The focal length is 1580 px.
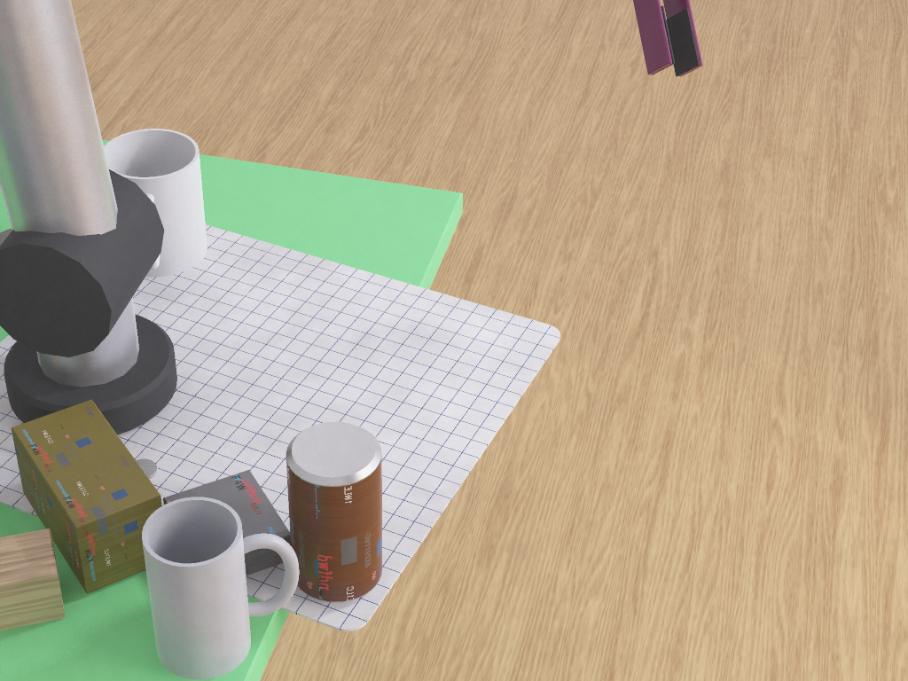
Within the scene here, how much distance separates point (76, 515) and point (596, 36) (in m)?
2.72

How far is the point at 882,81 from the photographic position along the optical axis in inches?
137.37

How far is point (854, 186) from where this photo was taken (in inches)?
123.36

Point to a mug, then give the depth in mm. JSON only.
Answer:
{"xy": [207, 590], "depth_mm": 1032}

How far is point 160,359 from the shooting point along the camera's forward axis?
1301 millimetres

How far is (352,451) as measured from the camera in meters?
1.08

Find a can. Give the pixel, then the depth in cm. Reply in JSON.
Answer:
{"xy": [336, 510], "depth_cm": 107.8}

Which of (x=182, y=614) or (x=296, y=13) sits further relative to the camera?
(x=296, y=13)

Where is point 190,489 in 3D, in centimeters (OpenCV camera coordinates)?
(-19.9, 11.3, 119.0)

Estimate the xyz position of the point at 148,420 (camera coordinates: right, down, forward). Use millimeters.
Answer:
(-249, 65, 1287)

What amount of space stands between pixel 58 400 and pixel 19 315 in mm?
82

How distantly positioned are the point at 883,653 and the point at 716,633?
228 millimetres

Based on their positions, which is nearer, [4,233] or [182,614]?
[182,614]

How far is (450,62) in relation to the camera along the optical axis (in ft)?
11.51

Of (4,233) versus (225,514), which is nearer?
(225,514)

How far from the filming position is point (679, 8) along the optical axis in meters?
1.05

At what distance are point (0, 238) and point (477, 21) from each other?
2360 millimetres

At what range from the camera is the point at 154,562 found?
3.359ft

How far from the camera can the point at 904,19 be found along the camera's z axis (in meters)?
3.74
